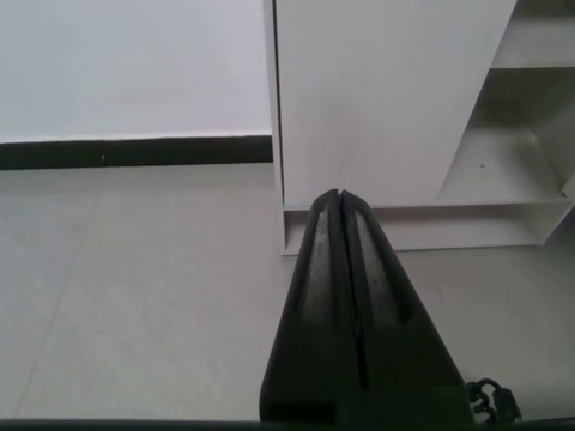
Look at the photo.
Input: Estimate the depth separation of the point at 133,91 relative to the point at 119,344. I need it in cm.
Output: 10 cm
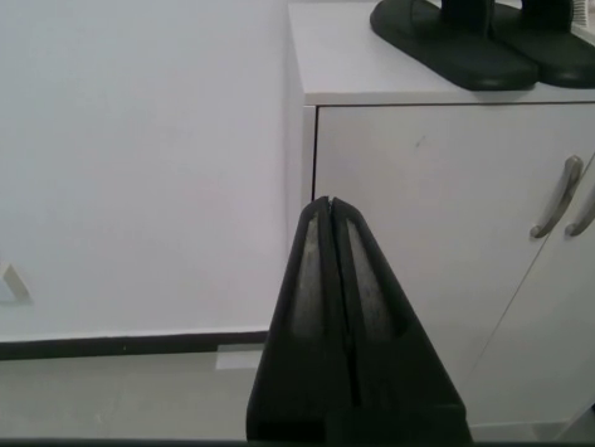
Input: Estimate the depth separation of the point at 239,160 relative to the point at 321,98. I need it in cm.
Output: 31 cm
